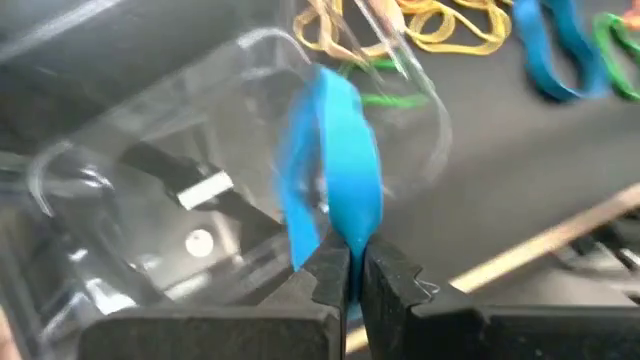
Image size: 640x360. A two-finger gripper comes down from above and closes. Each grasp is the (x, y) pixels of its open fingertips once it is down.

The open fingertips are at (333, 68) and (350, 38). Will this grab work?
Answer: Yes

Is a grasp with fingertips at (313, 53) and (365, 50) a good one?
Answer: No

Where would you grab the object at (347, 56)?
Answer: [[333, 69], [350, 38]]

